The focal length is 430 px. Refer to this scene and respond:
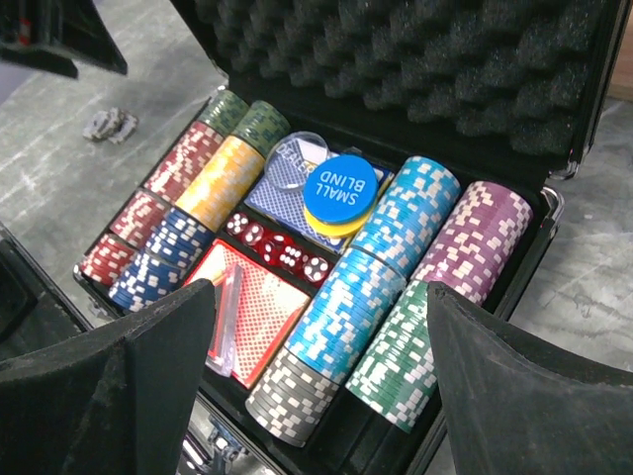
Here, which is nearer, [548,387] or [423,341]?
[548,387]

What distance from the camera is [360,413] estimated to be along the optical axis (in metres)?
0.238

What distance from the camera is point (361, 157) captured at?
29.4 cm

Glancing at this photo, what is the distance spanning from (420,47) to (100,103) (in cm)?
43.0

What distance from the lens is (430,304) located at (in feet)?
0.445

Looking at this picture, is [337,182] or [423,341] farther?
[337,182]

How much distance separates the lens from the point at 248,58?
346 mm

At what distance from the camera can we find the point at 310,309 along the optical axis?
0.244 meters

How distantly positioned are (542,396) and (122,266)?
317 millimetres

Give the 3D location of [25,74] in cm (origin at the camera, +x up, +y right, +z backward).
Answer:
(23.7, -42.4, -63.7)

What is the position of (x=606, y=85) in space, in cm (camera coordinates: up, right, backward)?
(6.6, 12.7, -18.0)

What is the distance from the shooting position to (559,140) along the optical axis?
210 mm

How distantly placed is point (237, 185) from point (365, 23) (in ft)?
0.478

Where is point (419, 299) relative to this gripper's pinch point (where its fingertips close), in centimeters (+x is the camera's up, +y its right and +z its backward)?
(-1.4, 5.2, -6.9)

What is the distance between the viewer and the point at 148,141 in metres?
0.447

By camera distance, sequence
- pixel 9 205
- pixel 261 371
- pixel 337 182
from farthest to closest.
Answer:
pixel 9 205, pixel 337 182, pixel 261 371

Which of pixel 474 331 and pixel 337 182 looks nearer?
pixel 474 331

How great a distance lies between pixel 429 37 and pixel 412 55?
0.020m

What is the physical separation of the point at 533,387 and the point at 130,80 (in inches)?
21.99

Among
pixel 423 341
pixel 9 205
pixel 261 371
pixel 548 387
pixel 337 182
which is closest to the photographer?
pixel 548 387

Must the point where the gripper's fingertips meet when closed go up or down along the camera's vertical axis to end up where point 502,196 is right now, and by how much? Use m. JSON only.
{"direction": "up", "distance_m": 0.040}

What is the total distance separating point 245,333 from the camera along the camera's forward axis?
0.888ft

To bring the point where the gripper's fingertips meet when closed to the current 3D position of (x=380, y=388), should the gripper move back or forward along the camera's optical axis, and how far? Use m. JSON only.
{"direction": "forward", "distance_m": 0.056}

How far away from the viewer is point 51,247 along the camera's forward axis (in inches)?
16.89

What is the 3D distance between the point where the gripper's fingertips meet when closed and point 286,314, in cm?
12.3

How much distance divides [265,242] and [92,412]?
0.724 feet

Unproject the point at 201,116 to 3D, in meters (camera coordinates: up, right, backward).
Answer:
(0.100, -0.095, -0.359)
